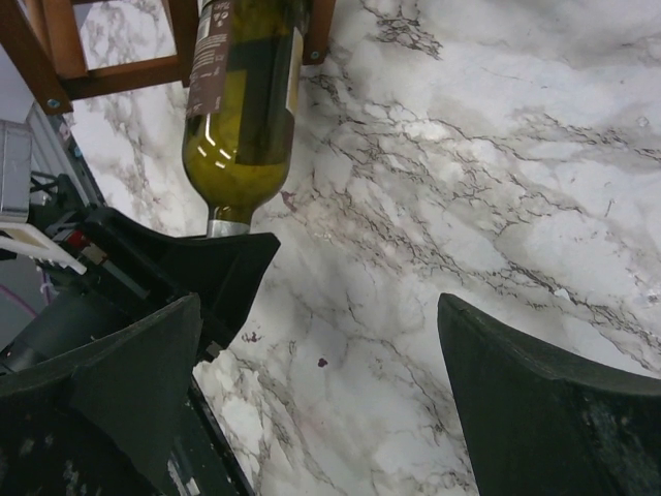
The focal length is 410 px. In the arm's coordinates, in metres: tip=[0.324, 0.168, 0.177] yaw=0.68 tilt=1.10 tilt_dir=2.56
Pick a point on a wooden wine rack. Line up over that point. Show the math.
Wooden wine rack: at (56, 78)
Where the gripper would land: (447, 304)
Error right in the image ≈ -0.232 m
Error up in the image ≈ 0.170 m
Image right, in the arm's axes = (cos(yaw), sin(yaw)) = (cos(0.68), sin(0.68)) = (0.778, 0.629)
Image up, in the arm's axes = (-sin(yaw), cos(yaw)) = (-0.629, 0.778)
Move = error right · image right + error up · image up = -0.232 · (0.778, 0.629) + 0.170 · (-0.629, 0.778) = (-0.287, -0.014) m
Target = tip + move = (0.324, 0.168) + (-0.287, -0.014) = (0.037, 0.154) m
Length of the move = √((-0.287)² + (-0.014)²) = 0.287 m
Lined up already (within 0.02 m)? 0.287 ≥ 0.02, so no
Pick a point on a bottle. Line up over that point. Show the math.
Bottle: at (249, 49)
Where the gripper would land: (447, 304)
Error right in the image ≈ -0.083 m
Error up in the image ≈ 0.163 m
Image right, in the arm's axes = (cos(yaw), sin(yaw)) = (cos(0.68), sin(0.68)) = (0.778, 0.629)
Image up, in the arm's axes = (-sin(yaw), cos(yaw)) = (-0.629, 0.778)
Move = error right · image right + error up · image up = -0.083 · (0.778, 0.629) + 0.163 · (-0.629, 0.778) = (-0.167, 0.075) m
Target = tip + move = (0.324, 0.168) + (-0.167, 0.075) = (0.157, 0.243) m
Length of the move = √((-0.167)² + 0.075²) = 0.183 m
Lined up already (within 0.02 m)? 0.183 ≥ 0.02, so no
